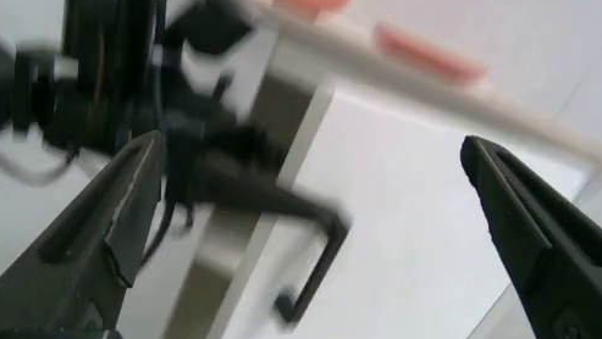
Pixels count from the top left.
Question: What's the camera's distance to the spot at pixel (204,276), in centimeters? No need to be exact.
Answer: 62 cm

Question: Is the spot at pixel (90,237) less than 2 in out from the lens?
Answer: nope

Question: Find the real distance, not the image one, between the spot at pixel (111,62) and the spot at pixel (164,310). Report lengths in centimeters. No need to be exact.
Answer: 53 cm

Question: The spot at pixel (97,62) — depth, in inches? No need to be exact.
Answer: 9 in

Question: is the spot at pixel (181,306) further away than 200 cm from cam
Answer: nope

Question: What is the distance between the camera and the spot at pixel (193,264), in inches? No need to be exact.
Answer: 24 in

